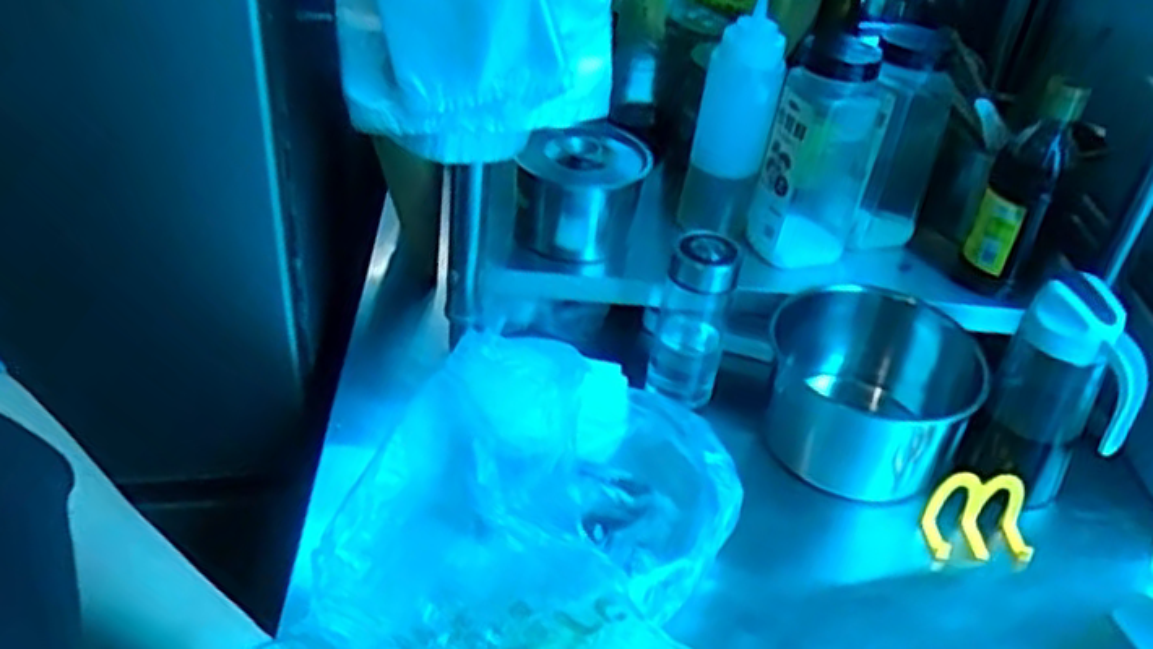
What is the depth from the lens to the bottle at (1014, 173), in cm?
87.7
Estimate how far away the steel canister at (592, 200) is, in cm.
89.5
